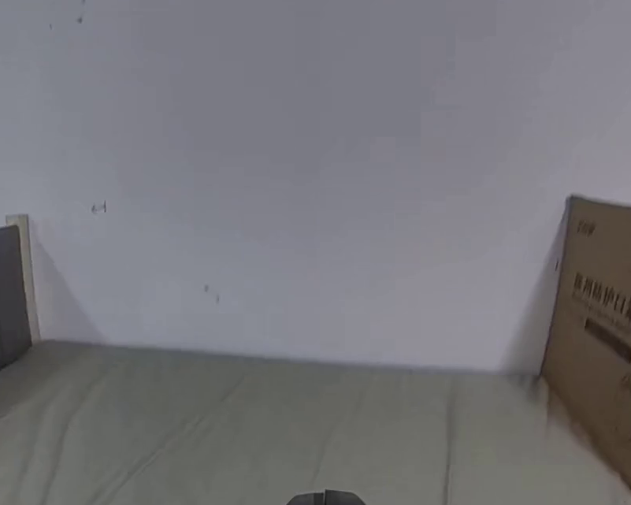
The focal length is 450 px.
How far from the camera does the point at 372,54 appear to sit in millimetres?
1037

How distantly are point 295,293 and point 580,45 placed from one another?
39.97 inches

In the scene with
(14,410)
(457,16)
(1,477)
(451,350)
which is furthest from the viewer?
(451,350)

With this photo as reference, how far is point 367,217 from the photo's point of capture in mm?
1104

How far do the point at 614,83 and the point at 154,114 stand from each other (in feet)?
4.006

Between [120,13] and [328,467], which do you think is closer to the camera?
[328,467]

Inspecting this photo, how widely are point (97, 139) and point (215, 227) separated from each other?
0.419 metres

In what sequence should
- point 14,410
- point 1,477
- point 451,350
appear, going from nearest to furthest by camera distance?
1. point 1,477
2. point 14,410
3. point 451,350

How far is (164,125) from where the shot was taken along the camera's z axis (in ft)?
3.596

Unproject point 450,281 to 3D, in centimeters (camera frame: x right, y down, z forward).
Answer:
(34.6, 7.0, 111.5)

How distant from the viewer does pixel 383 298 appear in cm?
113.2

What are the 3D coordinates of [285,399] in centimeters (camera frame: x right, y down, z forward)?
(-6.6, 31.7, 93.3)

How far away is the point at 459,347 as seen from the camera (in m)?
1.139

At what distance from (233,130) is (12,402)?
0.826 m

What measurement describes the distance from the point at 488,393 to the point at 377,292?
0.376m

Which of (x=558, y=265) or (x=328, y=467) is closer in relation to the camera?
(x=328, y=467)

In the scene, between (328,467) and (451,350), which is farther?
(451,350)

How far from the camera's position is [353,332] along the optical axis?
1.150 m

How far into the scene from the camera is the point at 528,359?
3.711 ft

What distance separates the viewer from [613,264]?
2.719 ft

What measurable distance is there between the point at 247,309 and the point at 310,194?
0.340 metres

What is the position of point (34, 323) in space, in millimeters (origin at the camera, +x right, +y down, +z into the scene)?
(-858, 191, 1180)

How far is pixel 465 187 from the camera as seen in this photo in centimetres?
107.5
